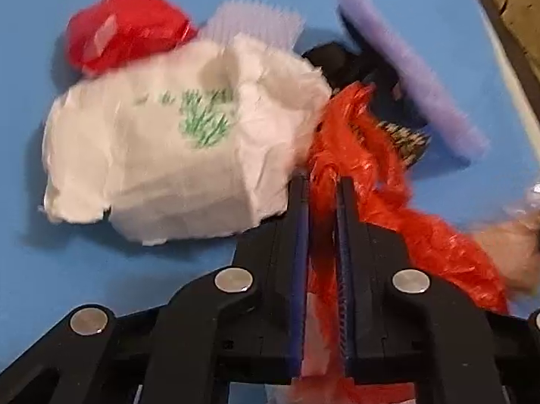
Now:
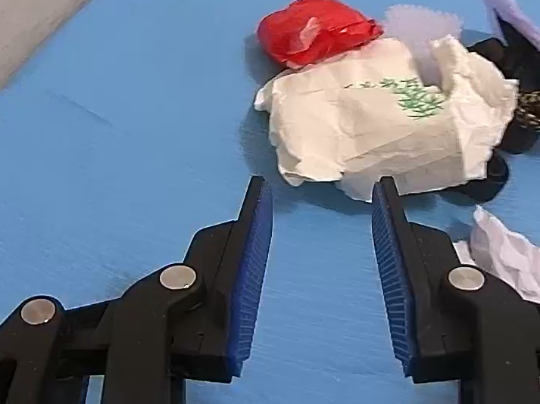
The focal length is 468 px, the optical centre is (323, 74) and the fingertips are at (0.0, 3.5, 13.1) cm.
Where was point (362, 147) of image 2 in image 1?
[130, 181]
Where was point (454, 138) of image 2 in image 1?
[237, 176]
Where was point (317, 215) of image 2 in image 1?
[94, 255]
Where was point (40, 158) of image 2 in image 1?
out of view
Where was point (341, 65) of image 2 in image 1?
[140, 73]
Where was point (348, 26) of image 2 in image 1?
[152, 27]
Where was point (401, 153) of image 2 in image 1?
[172, 191]
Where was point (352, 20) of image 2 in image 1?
[160, 19]
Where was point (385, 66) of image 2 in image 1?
[190, 75]
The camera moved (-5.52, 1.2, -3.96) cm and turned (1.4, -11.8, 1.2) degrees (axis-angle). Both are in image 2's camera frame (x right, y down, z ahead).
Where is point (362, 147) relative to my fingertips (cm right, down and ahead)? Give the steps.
In image 1: (130, 181)
Lens distortion: too large to triangulate
Depth ≈ 21.3 cm
Right of the camera = (x - centre x) · depth / focal length = (362 - 323) · 21.3 / 468 = 1.8 cm
Down from the camera = (y - centre y) · depth / focal length = (147 - 74) · 21.3 / 468 = 3.3 cm
Offset = (right, down, depth) - fingertips = (1.8, 3.3, 21.3) - (0.0, 3.5, 13.1) = (1.8, -0.2, 8.2) cm
Between the fingers? no
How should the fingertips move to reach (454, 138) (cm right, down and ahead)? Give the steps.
In image 1: (237, 176)
Lens distortion: small
Without the rotation = (237, 176) rotated by (-1.4, 11.8, -1.2) degrees = (336, 187)
Shift in x = 336 - 454 = -118 px
Pixels from centre = 336 - 323 = 13 px
Depth = (focal length · move right - pixels from centre · move ahead) / shift = (468 · (-5.52) - 13 · (-3.96)) / (-118) = (-2583.36 - (-51.48)) / (-118) = -2531.88 / (-118) = 21.5 cm
Right of the camera ≈ 6.2 cm
Down from the camera ≈ 3.0 cm
Offset = (right, down, depth) - fingertips = (6.2, 3.0, 21.5) - (0.0, 3.5, 13.1) = (6.2, -0.5, 8.4) cm
Between the fingers? no
